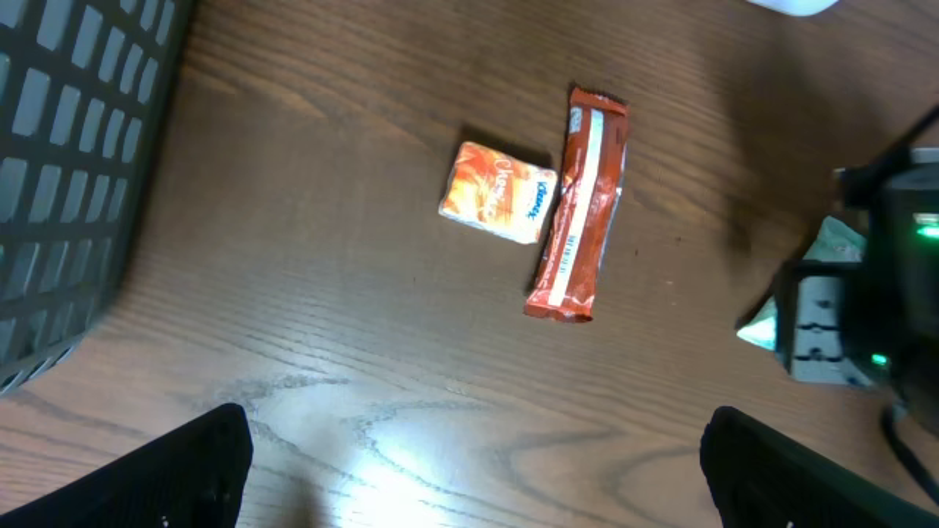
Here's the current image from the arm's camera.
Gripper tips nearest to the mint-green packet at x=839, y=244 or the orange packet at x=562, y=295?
the orange packet
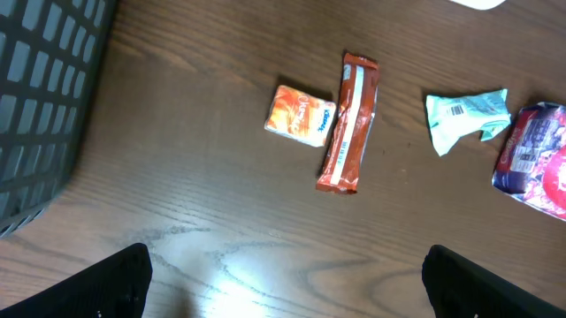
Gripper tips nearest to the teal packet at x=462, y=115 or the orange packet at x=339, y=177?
the orange packet
